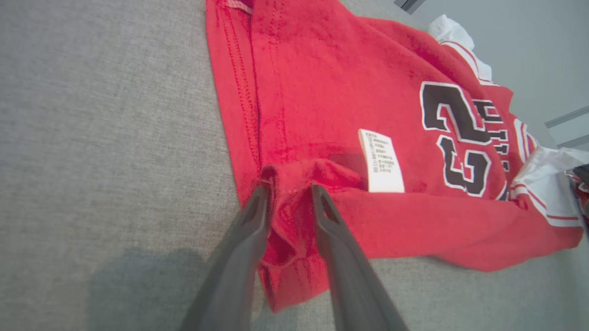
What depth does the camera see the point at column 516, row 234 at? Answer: About 18.0cm
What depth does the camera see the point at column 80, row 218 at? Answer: About 8.2cm
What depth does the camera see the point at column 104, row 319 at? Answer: About 7.8cm
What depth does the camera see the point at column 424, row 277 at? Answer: About 15.0cm
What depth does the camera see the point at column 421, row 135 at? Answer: About 17.5cm
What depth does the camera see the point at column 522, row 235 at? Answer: About 18.2cm
